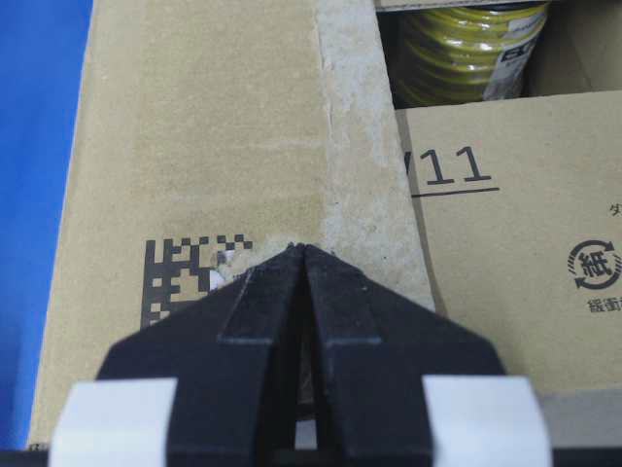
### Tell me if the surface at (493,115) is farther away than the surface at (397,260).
yep

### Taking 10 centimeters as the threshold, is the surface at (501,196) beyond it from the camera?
yep

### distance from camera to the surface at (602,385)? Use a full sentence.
The distance between the lens and the surface at (602,385) is 15.5 centimeters.

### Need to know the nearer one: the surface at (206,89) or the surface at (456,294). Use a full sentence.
Of the surface at (456,294) and the surface at (206,89), the one nearer the lens is the surface at (456,294).

